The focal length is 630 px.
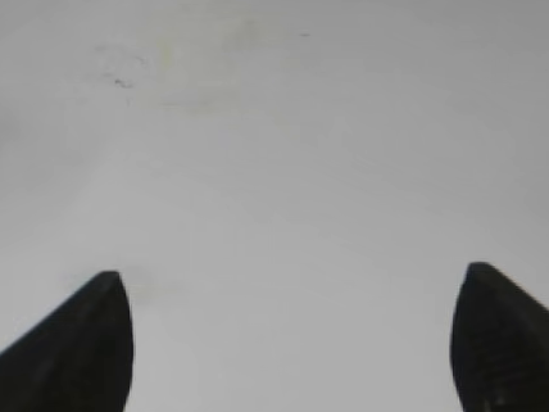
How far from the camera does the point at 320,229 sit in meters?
0.376

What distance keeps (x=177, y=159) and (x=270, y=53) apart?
0.400 feet

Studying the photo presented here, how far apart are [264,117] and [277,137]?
0.020m

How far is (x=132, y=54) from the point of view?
0.460 m

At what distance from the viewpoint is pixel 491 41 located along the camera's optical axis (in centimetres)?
48.8

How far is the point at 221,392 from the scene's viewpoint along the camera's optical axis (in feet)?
1.038

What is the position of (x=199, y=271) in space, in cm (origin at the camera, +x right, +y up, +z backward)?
(-4.2, -3.7, -35.6)

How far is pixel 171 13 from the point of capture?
0.491 metres

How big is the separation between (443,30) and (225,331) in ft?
1.003

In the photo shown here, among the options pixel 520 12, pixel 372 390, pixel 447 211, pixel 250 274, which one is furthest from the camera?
pixel 520 12

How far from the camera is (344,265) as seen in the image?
1.186 ft

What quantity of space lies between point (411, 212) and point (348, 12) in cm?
20.0

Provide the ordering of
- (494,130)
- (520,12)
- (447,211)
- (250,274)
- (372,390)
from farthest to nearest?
(520,12) → (494,130) → (447,211) → (250,274) → (372,390)

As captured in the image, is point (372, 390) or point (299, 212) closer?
point (372, 390)

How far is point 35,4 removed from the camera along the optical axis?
49.0 cm

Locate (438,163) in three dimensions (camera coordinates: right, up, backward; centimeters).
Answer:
(10.8, 2.8, -41.0)

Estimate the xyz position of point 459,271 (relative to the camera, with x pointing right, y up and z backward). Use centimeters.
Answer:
(10.8, -3.8, -36.2)

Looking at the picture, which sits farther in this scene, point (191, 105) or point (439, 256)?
point (191, 105)

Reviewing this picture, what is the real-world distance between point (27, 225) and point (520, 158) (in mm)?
312

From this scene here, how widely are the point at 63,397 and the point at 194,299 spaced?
10.11 inches

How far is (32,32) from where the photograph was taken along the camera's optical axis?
0.469 meters

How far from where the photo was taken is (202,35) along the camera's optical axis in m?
0.476

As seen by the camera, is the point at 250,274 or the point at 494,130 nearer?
the point at 250,274
